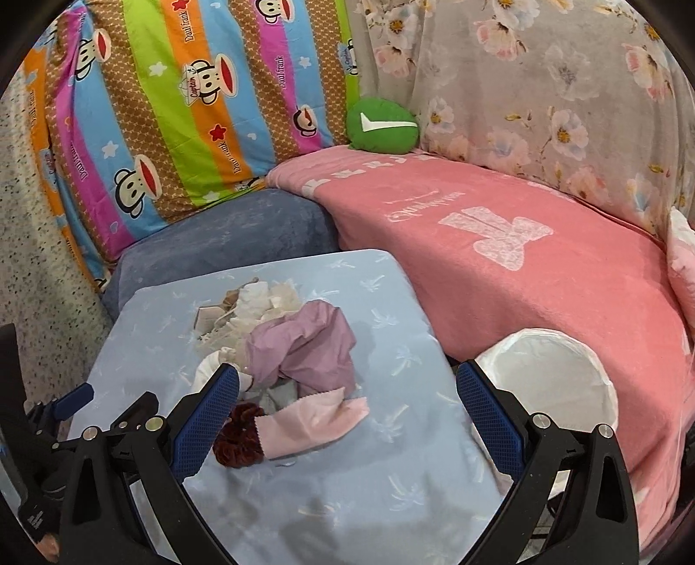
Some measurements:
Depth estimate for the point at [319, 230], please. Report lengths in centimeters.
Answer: 85.2
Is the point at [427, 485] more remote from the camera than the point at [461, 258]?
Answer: Nope
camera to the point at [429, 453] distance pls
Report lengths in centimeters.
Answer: 24.9
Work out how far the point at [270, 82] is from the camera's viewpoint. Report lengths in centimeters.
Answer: 77.0
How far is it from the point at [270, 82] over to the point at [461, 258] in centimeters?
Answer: 95.1
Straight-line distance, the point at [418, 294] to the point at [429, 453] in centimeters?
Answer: 38.4
